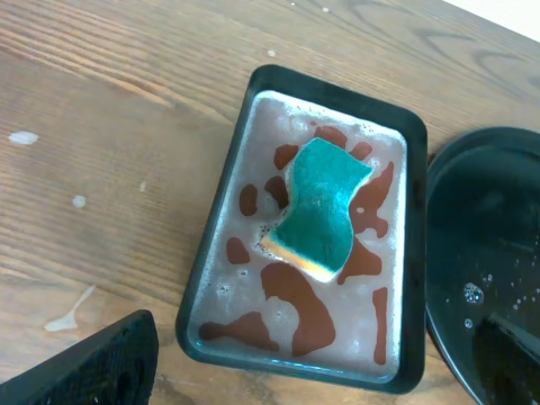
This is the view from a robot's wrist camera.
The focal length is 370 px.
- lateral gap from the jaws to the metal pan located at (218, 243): left by 79 millimeters
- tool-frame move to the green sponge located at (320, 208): right by 3 millimeters, then down by 68 millimeters, then forward by 206 millimeters
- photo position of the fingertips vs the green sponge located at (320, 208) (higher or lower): lower
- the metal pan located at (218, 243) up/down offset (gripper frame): down by 87 millimeters
